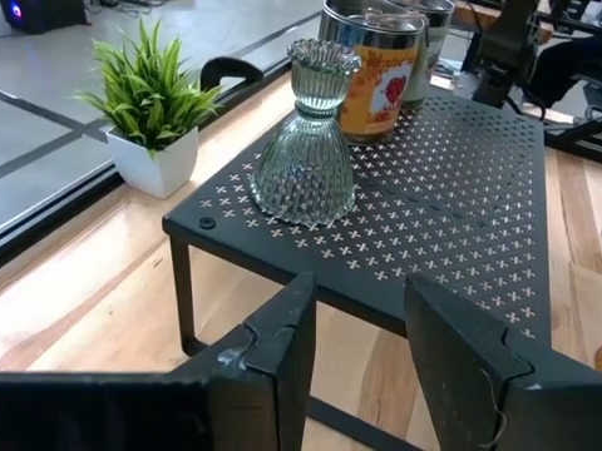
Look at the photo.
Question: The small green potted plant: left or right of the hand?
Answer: My answer: left.

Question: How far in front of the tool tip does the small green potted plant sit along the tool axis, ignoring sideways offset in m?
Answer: Roughly 0.285 meters ahead of the tips.

